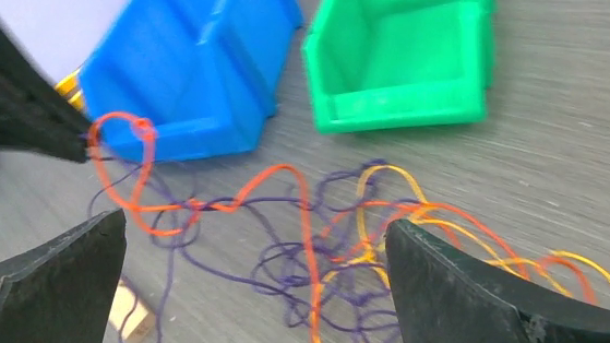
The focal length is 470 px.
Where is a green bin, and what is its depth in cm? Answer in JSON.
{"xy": [399, 42], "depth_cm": 42.8}
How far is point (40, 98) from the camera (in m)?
0.20
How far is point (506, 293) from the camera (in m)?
0.09
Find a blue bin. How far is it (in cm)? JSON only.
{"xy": [183, 63], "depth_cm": 55.1}
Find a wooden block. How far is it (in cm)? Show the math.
Location: (142, 320)
Edges: (113, 326), (142, 300)
Size in pixels = sqrt((142 - 113)^2 + (326 - 300)^2) = 39 px
Actual size ≈ 2.9 cm
Depth = focal length * actual size / size in pixels = 470 * 2.9 / 39 = 34.9 cm
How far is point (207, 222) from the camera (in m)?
0.40
